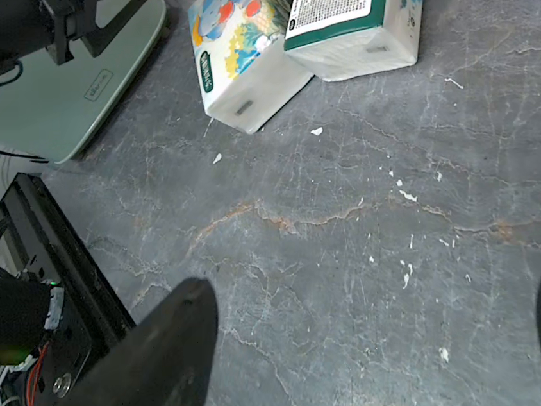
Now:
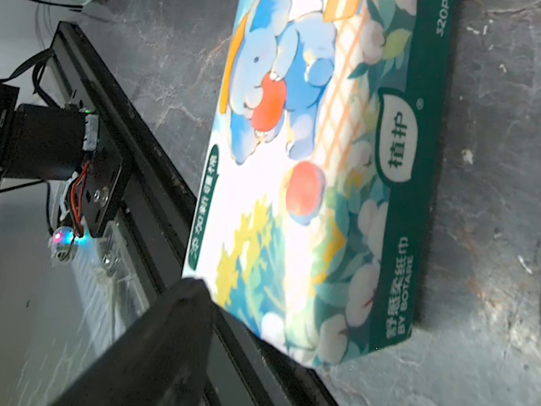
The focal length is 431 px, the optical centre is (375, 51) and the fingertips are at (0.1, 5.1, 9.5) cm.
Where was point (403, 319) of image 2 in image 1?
out of view
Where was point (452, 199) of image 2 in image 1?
[432, 394]
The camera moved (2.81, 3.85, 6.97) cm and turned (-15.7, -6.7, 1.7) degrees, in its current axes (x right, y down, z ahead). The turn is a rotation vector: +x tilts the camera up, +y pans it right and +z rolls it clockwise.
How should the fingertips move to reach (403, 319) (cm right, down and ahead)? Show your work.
Same point in image 1: out of view, so can't triangulate
Depth by eye ≈ 15.7 cm
Right of the camera ≈ 1.0 cm
Down from the camera ≈ 9.1 cm
From the fingertips = (right, down, depth) − fingertips = (1.0, 9.1, 15.7) − (0.1, 5.1, 9.5) = (0.9, 4.0, 6.2) cm
Would the fingertips close on that exact spot? no
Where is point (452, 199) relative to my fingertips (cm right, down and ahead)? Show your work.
Same point in image 1: (432, 394)
Lens distortion: small, but non-square pixels can throw off triangulation
Depth by eye ≈ 17.1 cm
Right of the camera ≈ 3.1 cm
Down from the camera ≈ 5.5 cm
From the fingertips = (right, down, depth) − fingertips = (3.1, 5.5, 17.1) − (0.1, 5.1, 9.5) = (3.0, 0.4, 7.6) cm
Would the fingertips close on that exact spot? no
